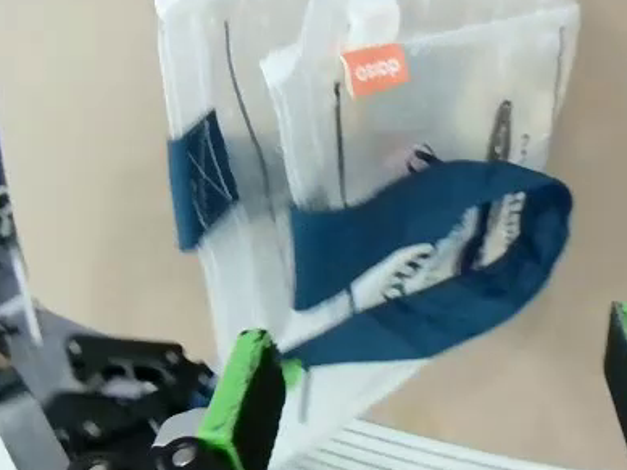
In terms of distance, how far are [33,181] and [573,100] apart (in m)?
0.64

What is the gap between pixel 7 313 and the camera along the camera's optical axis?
198.2 cm

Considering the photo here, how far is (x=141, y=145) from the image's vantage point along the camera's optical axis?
0.59 m

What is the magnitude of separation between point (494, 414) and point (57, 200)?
56.3cm

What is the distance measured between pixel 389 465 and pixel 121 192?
50.8 centimetres

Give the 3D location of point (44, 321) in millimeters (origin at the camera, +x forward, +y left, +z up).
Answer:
(1976, 985, -321)

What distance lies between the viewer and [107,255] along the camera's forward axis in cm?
68.3

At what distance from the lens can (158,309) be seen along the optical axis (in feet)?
2.21

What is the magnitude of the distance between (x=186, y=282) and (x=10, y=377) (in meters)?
2.04

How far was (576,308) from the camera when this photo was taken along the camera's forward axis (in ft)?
1.46

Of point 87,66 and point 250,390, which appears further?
point 87,66

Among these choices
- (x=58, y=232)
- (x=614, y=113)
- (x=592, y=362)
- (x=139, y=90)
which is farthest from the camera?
(x=58, y=232)

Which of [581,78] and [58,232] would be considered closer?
[581,78]

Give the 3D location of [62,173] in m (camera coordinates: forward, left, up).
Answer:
(0.670, 0.309, 0.071)

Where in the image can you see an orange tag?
[379, 70]

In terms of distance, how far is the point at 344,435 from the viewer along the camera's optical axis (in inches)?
31.20

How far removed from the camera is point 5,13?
630 mm

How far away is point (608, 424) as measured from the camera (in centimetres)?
46.9
